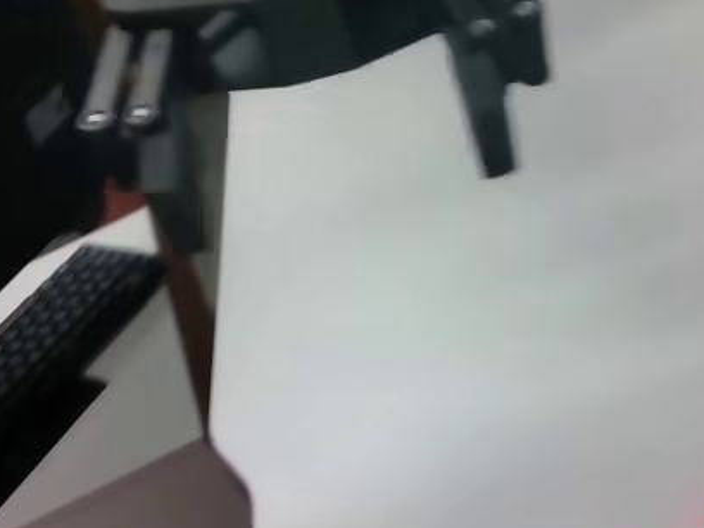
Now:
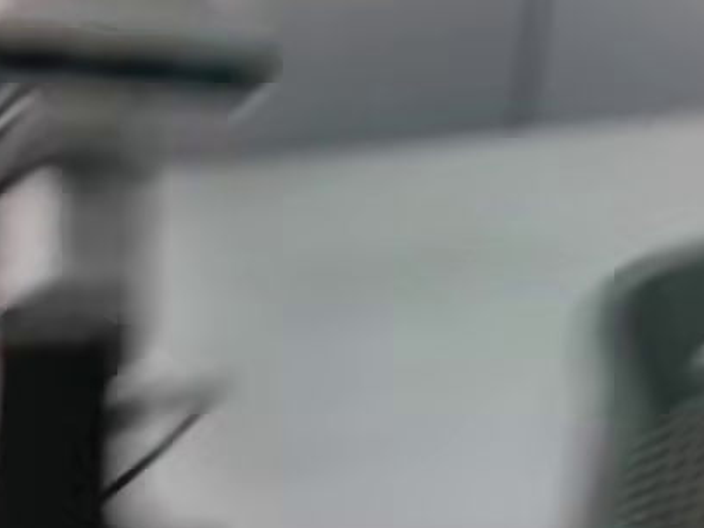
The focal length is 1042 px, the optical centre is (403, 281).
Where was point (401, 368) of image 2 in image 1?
[621, 105]
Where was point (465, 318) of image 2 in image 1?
[678, 48]
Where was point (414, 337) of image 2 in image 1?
[629, 77]
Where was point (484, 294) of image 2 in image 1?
[694, 23]
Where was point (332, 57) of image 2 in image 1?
out of view
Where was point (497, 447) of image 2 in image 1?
out of view
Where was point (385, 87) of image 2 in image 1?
out of view
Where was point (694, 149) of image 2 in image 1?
out of view
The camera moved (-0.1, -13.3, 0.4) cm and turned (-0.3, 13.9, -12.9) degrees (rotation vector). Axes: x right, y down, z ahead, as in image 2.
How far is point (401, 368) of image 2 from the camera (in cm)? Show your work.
Same point in image 1: (621, 105)
Lens distortion: small
Without the rotation = (621, 105) rotated by (0.3, -13.9, 12.9) degrees = (401, 128)
Parallax in y = 128 − 368 = -240 px
Pixels from centre = 128 − 281 = -153 px
Depth = (focal length × move down − pixels from centre × move ahead) / parallax = (1042 × (-13.3) − (-153) × 0.4) / (-240) = (-13858.6 − (-61.2)) / (-240) = -13797.4 / (-240) = 57.5 cm
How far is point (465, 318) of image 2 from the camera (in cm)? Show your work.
Same point in image 1: (678, 48)
Lens distortion: small
Without the rotation = (678, 48) rotated by (0.3, -13.9, 12.9) degrees = (465, 88)
Parallax in y = 88 − 318 = -230 px
Pixels from centre = 88 − 281 = -193 px
Depth = (focal length × move down − pixels from centre × move ahead) / parallax = (1042 × (-13.3) − (-193) × 0.4) / (-230) = (-13858.6 − (-77.2)) / (-230) = -13781.4 / (-230) = 59.9 cm
